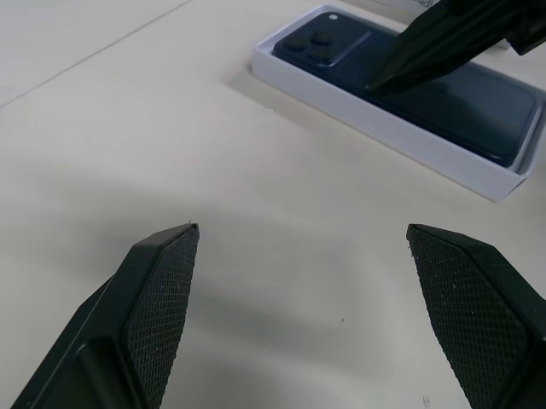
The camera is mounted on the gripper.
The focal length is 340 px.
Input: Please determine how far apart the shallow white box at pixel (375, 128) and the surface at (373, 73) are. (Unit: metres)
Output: ~0.032 m.
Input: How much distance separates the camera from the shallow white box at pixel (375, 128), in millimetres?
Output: ~188 mm.
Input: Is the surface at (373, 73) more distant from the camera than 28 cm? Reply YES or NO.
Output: NO.
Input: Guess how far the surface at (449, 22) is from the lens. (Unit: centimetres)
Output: ~15.4 cm.
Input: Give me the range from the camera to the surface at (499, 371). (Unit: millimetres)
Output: ~62 mm.
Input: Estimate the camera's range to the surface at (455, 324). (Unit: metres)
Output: ~0.076 m.
